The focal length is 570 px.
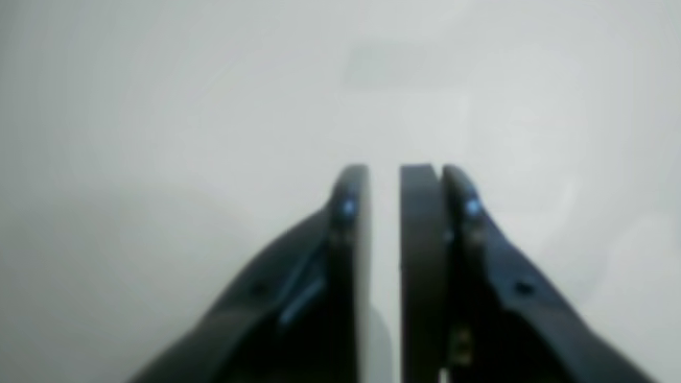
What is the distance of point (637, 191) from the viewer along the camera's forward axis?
0.162 metres

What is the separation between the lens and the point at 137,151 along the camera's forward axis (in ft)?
0.597

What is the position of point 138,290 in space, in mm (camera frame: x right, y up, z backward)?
(-58, -29, -171)

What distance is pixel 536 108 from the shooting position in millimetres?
172

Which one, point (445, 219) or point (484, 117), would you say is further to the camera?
point (484, 117)

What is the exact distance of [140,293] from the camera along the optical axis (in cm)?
17.1

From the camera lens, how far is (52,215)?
0.179 m

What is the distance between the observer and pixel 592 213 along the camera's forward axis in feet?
0.530

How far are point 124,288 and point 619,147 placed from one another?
0.503ft

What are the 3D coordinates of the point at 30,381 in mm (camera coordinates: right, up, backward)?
(-87, -54, -166)

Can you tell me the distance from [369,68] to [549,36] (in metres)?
0.058

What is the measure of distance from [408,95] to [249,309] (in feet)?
0.373

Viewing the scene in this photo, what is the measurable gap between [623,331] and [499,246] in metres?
0.087

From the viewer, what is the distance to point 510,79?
6.91 inches

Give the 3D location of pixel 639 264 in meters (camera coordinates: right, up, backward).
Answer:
(0.088, -0.021, -0.157)

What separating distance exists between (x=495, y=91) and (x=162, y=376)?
0.138 m

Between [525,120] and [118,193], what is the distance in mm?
126

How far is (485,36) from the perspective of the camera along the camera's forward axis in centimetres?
18.0

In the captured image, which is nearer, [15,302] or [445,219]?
[445,219]

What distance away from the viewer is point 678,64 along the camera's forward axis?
169mm
